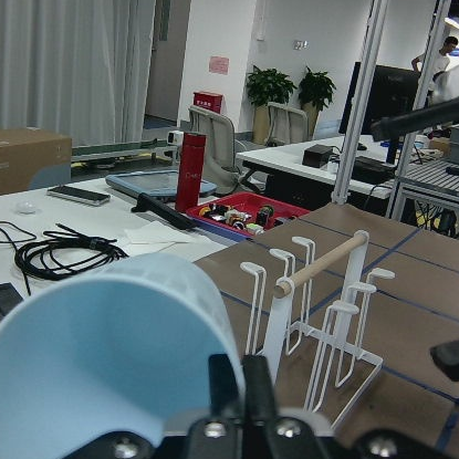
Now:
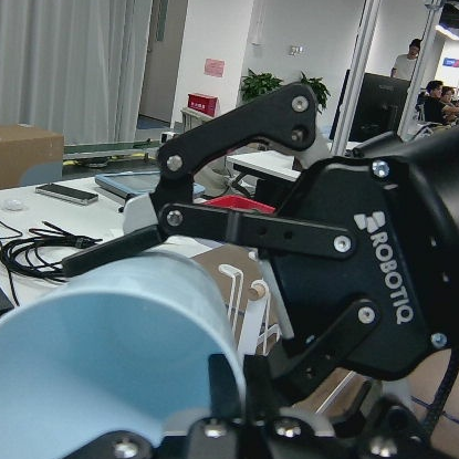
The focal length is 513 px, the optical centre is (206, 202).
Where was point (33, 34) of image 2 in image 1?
[38, 37]
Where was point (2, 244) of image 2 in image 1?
[17, 248]
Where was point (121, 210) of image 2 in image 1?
[133, 210]
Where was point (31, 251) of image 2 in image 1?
[46, 254]
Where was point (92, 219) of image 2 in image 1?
[105, 220]
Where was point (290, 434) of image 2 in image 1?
on the gripper
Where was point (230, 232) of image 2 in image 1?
moved
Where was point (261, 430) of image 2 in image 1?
on the gripper
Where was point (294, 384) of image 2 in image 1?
moved
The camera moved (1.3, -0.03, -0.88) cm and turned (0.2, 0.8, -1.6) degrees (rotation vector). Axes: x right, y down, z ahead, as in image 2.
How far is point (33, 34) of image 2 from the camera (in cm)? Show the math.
In image 1: (38, 37)
Lens distortion: small
With the camera's turn undone = (38, 37) rotated by (-0.2, -0.8, 1.6) degrees = (35, 33)
Shift in x = 35 - 33 = 2 px, too small to triangulate
Estimated depth ≈ 387.8 cm
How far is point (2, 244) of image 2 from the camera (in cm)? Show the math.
In image 1: (17, 248)
Lens distortion: small
With the camera's turn undone = (17, 248) rotated by (-0.2, -0.8, 1.6) degrees = (8, 245)
Shift in x = 8 - 2 = 6 px, too small to triangulate
Estimated depth ≈ 107.7 cm
